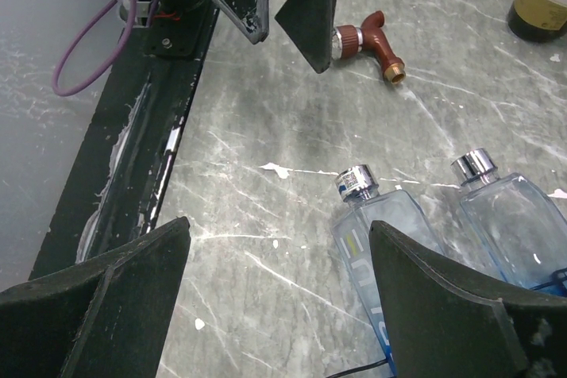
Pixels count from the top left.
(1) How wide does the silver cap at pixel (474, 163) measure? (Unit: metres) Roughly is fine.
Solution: Somewhere near 0.02 metres.
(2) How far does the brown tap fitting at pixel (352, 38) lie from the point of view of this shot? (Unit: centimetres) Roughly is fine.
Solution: Close to 41 centimetres.
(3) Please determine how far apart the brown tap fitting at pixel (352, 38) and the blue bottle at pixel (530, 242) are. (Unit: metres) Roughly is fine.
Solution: That's roughly 0.28 metres.
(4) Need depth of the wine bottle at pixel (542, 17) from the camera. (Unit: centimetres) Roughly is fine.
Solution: Roughly 39 centimetres.
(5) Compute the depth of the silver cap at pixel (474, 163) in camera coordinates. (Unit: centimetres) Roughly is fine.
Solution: Roughly 30 centimetres from the viewpoint.
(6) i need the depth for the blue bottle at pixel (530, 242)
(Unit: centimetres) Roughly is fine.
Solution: 27 centimetres from the camera.
